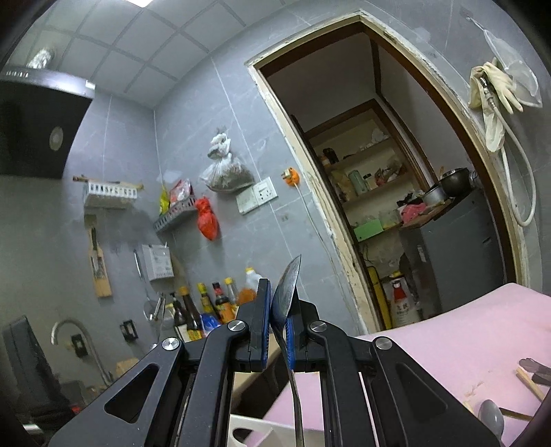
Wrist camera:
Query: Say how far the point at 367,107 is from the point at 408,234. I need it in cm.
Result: 142.3 centimeters
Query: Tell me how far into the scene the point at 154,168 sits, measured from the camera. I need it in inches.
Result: 42.9 inches
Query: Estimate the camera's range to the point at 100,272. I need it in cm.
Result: 61.1 centimeters
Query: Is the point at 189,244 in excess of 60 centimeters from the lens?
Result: yes
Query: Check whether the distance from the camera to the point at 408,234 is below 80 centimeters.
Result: no
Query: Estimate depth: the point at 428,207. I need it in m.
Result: 1.081 meters
